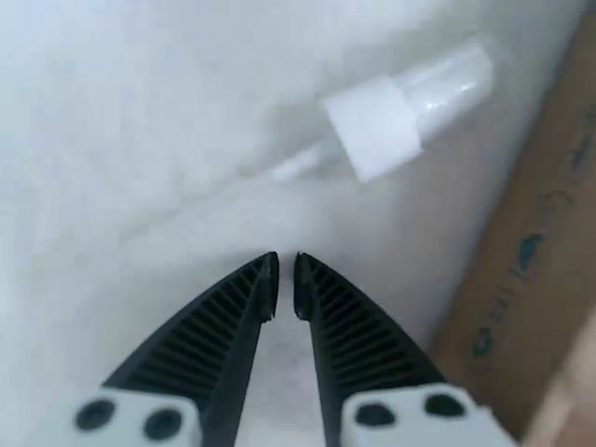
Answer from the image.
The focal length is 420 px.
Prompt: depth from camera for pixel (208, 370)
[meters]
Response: Approximately 0.089 meters.

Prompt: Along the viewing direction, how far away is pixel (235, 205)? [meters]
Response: Approximately 0.149 meters.

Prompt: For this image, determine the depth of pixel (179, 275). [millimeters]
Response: Approximately 154 millimeters.

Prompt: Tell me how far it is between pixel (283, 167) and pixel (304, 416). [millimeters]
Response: Approximately 97 millimeters.

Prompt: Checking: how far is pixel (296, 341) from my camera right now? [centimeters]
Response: Approximately 15.9 centimeters.

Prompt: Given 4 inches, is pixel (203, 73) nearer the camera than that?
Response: Nope.

